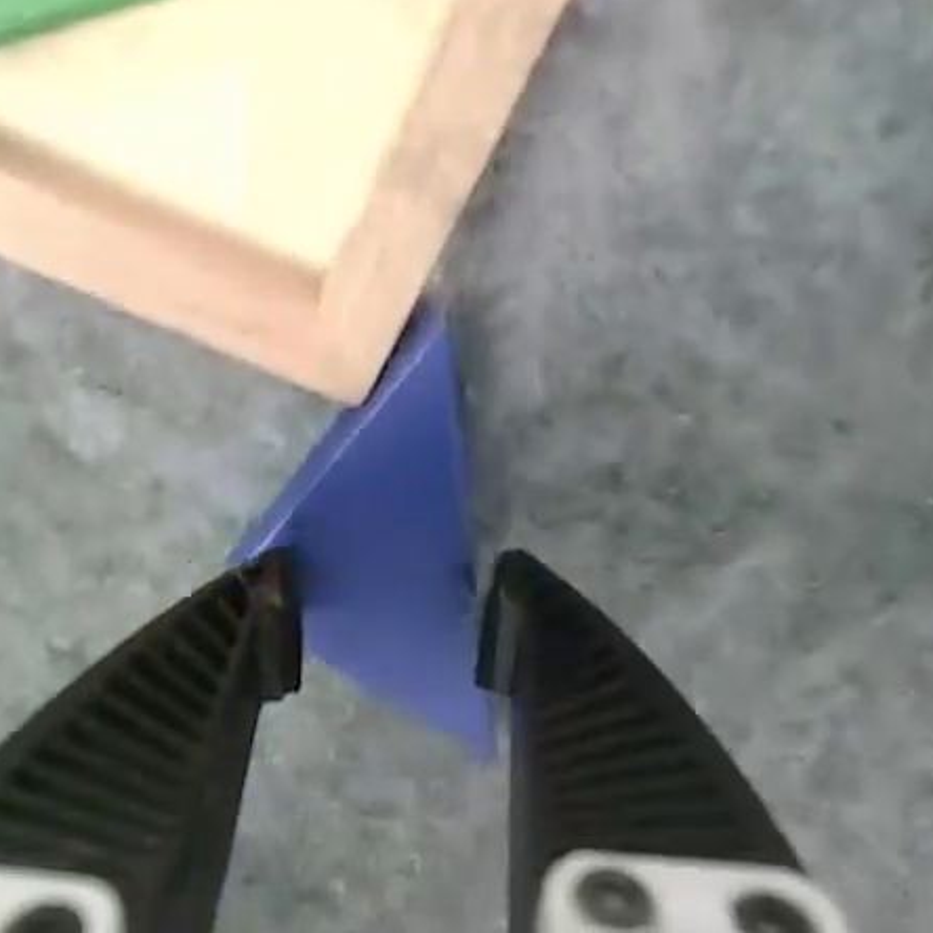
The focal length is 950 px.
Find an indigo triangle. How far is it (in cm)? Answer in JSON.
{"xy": [389, 490], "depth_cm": 11.8}
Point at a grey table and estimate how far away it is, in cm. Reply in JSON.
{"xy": [780, 242], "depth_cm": 11.2}
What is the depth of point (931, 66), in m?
0.103
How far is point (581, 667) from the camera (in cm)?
10.1
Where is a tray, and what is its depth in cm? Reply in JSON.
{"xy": [389, 282], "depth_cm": 10.6}
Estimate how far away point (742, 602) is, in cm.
13.3
